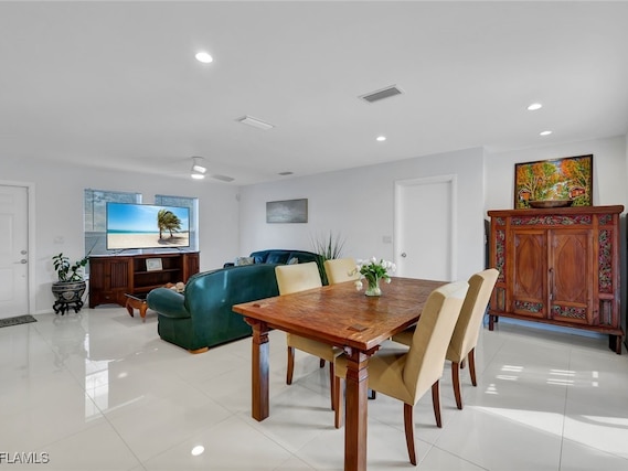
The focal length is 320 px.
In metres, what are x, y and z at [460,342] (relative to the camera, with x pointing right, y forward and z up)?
(1.02, 2.17, -0.74)

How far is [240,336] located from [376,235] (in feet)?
8.77

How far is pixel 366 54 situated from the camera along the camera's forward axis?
6.49 ft

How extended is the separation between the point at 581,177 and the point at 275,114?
3.71 m

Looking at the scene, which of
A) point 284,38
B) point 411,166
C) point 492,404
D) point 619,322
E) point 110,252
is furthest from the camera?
point 110,252

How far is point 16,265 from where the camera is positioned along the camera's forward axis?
16.1 ft

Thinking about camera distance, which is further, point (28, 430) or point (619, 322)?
point (619, 322)

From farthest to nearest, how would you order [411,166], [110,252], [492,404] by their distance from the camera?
[110,252], [411,166], [492,404]

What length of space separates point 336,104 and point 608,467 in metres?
3.00

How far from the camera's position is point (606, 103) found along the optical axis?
8.67ft

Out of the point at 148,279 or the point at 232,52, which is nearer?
the point at 232,52

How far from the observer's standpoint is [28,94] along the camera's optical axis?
2625mm

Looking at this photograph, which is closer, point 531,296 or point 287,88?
point 287,88

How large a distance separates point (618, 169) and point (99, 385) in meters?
5.71

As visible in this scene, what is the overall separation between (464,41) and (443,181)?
9.32 feet

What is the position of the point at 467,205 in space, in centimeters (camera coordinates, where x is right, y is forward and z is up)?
(209, 423, 40)

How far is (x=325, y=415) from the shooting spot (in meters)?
2.22

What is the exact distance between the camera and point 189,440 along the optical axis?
1971 mm

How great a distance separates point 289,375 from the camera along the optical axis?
2.66m

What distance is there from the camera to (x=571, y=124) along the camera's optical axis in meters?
3.15

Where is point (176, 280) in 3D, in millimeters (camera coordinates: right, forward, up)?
(-2750, 6470, -908)

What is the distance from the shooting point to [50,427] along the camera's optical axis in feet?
6.96

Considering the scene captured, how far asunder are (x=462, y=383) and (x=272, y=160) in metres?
3.84
